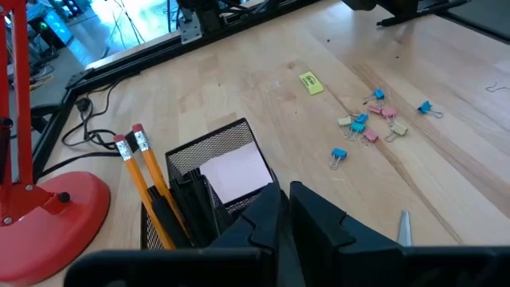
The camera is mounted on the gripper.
Operator: The pink notepad at [235, 175]: how far in front of the fingers, along the direction the hand points in cm? No need to be exact.
Robot: The pink notepad at [235, 175]: 18 cm.
Operator: Does the hand's line of travel pass the pink notepad at [235, 175] at a distance of 3.6 cm or less? Yes or no?
Robot: no
